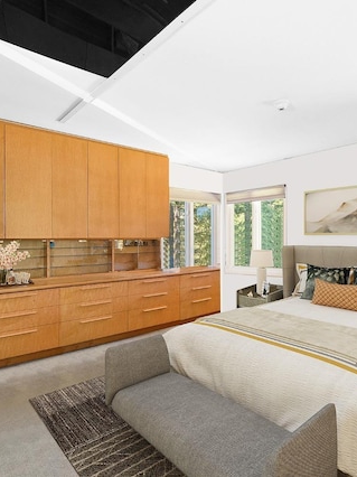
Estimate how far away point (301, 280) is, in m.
3.79
